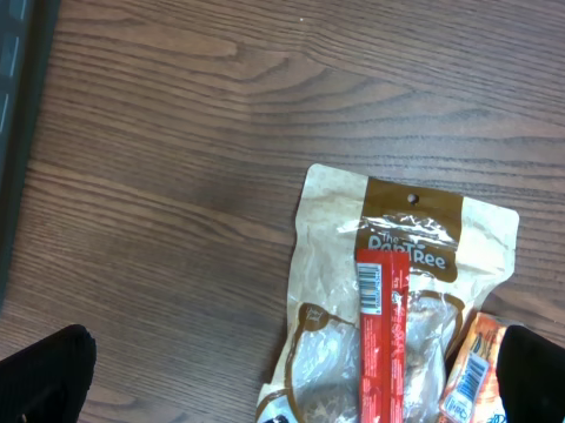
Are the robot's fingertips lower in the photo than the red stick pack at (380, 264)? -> yes
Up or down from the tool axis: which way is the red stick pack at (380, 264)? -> down
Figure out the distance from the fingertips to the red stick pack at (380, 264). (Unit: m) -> about 0.16 m
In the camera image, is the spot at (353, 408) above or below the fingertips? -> below
